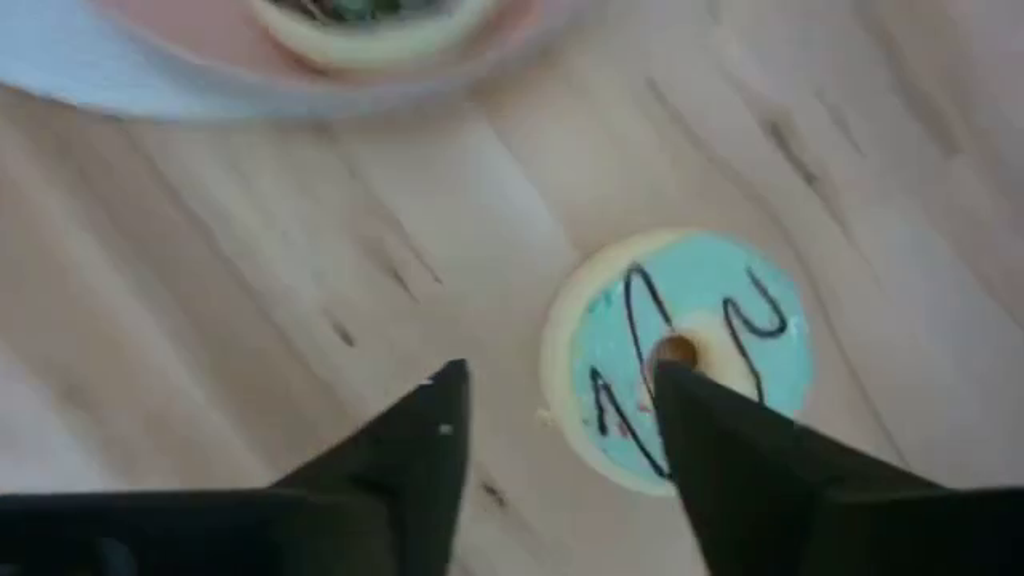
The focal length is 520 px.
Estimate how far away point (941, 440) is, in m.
0.18
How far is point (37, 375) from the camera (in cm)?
17.2
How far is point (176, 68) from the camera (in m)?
0.17
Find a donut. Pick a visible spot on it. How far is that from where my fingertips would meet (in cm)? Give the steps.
Where the fingertips would meet: pixel (563, 380), depth ≈ 10.9 cm
Donut: pixel (677, 295), depth ≈ 15.0 cm
Ahead = object depth - fingertip depth = 15.0 - 10.9 = 4.1 cm
Right of the fingertips ≈ 3.7 cm
Down from the fingertips ≈ -1.8 cm
Total distance = √(ahead² + right² + down²) = √(4.1² + 3.7² + (-1.8)²) = 5.8 cm
